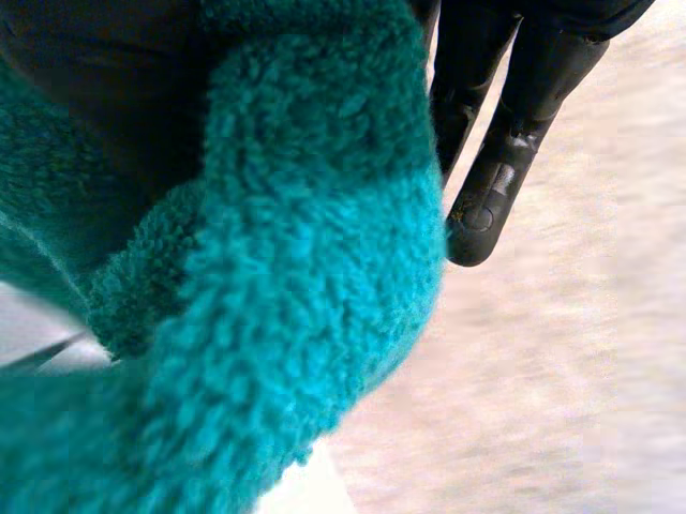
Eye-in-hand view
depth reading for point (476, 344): 48.3 cm
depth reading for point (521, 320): 47.2 cm
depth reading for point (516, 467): 47.5 cm
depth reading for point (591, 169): 45.3 cm
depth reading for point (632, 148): 44.4 cm
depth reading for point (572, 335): 46.0 cm
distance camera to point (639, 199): 44.3 cm
